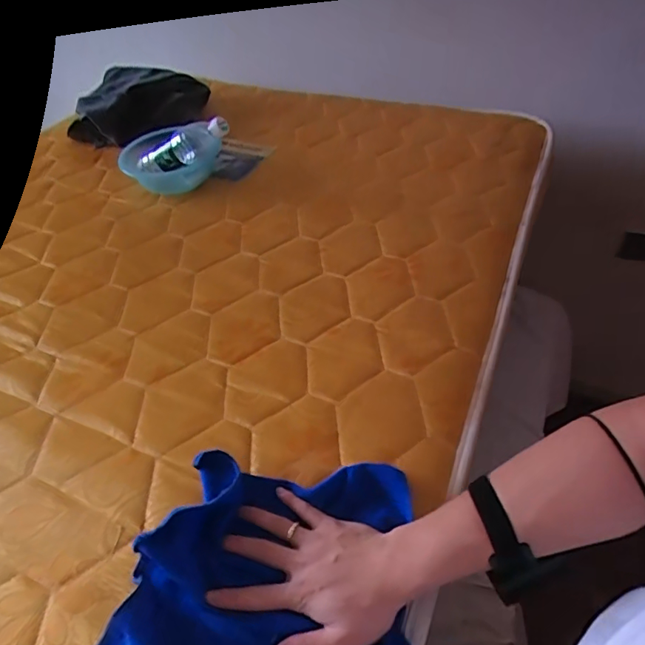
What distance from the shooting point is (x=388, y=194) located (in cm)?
102.4

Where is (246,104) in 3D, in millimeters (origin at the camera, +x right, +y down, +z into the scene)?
(-193, -554, 1243)

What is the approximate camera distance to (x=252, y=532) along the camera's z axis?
48.6 centimetres

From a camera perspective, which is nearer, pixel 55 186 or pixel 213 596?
pixel 213 596

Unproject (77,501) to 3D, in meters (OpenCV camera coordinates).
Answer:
(-0.262, 0.191, 0.522)

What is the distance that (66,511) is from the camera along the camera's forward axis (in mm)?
515

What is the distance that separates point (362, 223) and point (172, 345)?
0.393m

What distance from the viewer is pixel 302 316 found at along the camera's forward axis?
28.72 inches

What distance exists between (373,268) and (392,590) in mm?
482

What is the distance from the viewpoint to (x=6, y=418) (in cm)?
60.6

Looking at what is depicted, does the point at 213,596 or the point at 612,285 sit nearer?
the point at 213,596

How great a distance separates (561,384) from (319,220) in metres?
1.080

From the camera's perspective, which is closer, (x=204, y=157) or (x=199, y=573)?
(x=199, y=573)

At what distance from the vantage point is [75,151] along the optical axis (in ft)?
3.912

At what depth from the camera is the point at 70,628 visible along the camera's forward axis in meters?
0.434

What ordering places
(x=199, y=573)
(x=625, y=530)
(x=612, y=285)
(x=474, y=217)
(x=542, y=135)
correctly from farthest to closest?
(x=612, y=285)
(x=542, y=135)
(x=474, y=217)
(x=199, y=573)
(x=625, y=530)

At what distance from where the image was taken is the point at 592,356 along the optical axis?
1712 mm

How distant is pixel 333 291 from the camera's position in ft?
2.508

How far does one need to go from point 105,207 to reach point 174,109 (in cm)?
34.2

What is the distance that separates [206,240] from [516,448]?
92.4 centimetres

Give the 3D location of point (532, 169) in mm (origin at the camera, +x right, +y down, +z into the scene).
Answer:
(446, -326, 1040)

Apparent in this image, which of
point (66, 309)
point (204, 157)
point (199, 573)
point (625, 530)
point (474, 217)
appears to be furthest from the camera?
point (204, 157)

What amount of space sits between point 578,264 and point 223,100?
44.00 inches
